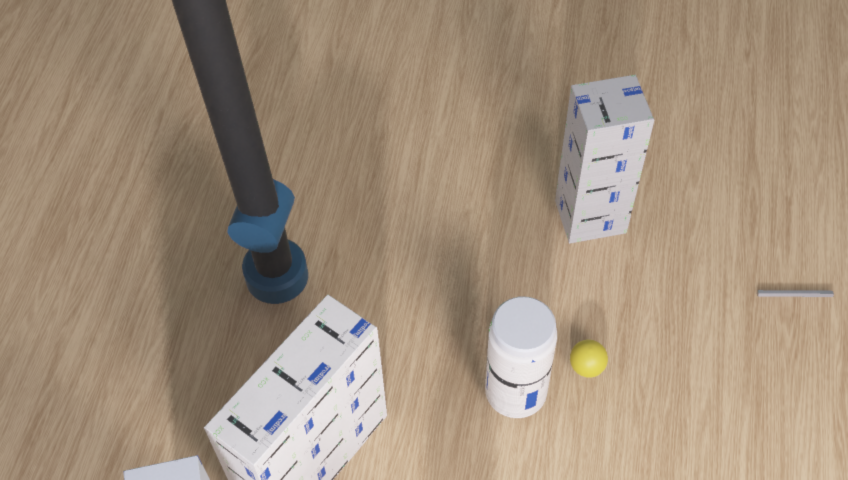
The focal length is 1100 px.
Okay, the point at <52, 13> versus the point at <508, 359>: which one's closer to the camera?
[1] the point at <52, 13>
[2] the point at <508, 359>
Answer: [2] the point at <508, 359>
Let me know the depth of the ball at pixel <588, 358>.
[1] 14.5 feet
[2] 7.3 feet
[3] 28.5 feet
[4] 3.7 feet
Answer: [4] 3.7 feet
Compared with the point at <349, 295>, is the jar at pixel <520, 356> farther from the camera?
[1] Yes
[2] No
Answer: [2] No
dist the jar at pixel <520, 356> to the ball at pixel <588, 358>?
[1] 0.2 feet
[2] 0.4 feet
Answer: [2] 0.4 feet
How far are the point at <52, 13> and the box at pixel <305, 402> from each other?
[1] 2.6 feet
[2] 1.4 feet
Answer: [1] 2.6 feet
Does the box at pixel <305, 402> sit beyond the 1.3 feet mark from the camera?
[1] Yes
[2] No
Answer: [1] Yes
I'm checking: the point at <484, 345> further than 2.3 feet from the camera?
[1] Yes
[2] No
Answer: [1] Yes
